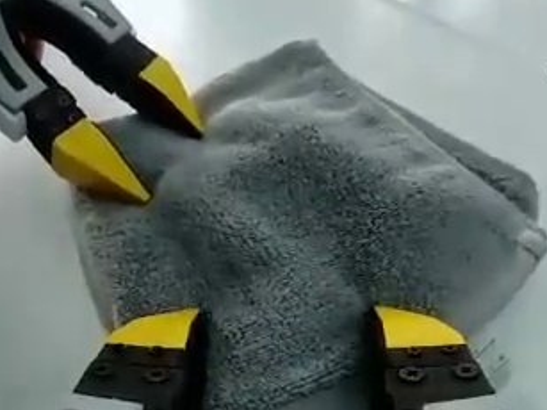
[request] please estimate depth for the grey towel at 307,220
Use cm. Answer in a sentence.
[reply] From where the picture was taken, the grey towel at 307,220 is about 13.8 cm away.
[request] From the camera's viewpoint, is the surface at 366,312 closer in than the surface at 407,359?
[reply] No
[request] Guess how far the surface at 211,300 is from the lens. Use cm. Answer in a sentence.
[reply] The z-distance from the camera to the surface at 211,300 is 12.5 cm.
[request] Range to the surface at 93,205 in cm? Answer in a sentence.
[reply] The camera is separated from the surface at 93,205 by 15.9 cm.
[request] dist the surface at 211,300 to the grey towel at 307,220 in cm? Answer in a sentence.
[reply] The distance of the surface at 211,300 from the grey towel at 307,220 is about 4.5 cm.
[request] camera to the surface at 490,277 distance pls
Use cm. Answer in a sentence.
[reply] The distance from the camera to the surface at 490,277 is 11.7 cm.
